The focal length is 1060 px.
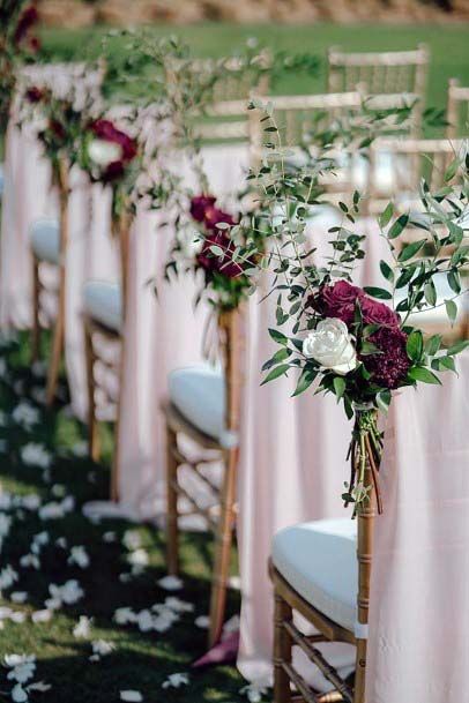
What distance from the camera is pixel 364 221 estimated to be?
2.72 meters

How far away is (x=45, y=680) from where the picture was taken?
8.46ft

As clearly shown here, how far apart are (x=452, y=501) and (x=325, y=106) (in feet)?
8.94

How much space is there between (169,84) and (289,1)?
14565 mm

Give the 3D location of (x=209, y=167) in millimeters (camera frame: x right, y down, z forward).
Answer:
(-84, -619, 3561)

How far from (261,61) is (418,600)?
1.71 meters

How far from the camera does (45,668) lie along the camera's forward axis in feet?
8.63

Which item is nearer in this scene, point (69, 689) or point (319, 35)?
point (69, 689)

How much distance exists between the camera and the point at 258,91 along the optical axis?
4301mm

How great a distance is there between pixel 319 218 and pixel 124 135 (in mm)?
1141

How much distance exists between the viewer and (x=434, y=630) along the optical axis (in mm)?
1919

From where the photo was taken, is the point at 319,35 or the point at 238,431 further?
the point at 319,35

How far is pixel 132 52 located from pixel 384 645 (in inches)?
74.8

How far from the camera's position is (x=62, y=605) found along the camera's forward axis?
2.94 meters

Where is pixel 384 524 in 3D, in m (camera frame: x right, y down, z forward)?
(0.27, 0.31, 1.88)

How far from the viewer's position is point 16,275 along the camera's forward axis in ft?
17.4

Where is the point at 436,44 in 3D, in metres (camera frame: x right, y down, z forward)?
(2.77, -4.23, 14.54)

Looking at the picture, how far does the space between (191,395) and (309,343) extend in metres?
1.35

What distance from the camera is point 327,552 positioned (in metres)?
2.15

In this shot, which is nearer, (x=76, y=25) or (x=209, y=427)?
(x=209, y=427)

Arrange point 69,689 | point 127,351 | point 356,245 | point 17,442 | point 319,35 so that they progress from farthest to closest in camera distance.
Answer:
1. point 319,35
2. point 17,442
3. point 127,351
4. point 69,689
5. point 356,245

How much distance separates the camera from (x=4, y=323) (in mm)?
5320

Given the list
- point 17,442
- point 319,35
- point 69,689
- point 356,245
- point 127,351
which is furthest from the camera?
point 319,35
